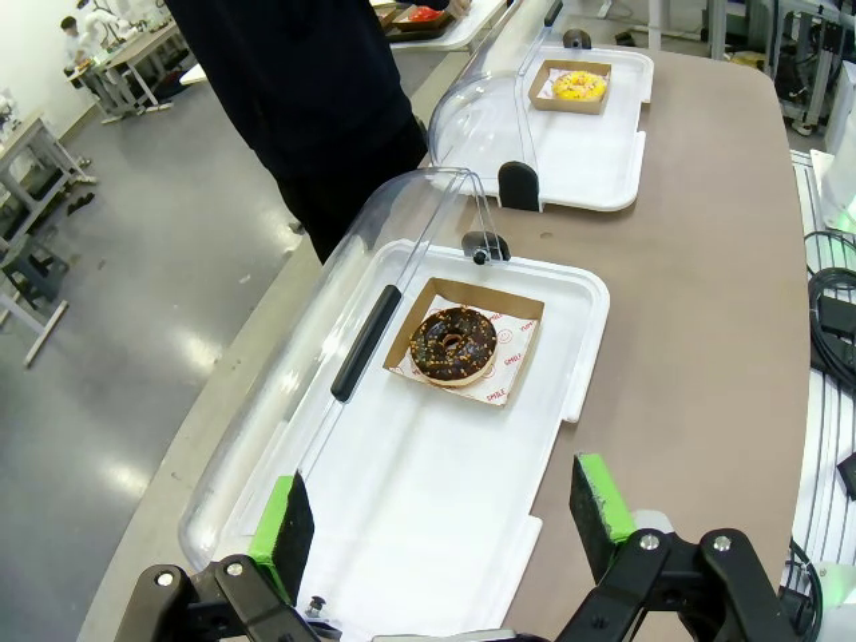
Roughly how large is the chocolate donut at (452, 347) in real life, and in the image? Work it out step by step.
Real span ≈ 9.2 cm
Edges: (409, 347), (495, 347)
Apparent span = 495 − 409 = 86 px
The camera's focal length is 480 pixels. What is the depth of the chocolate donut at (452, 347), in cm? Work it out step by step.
Distance = focal length × real span ÷ apparent span = 480 × 9.2 ÷ 86 = 51.3 cm
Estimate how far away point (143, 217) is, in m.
2.638
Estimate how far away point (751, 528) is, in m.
0.361
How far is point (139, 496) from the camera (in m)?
1.592
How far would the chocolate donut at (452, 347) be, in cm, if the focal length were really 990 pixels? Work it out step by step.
Distance = focal length × real span ÷ apparent span = 990 × 9.2 ÷ 86 = 105.9 cm
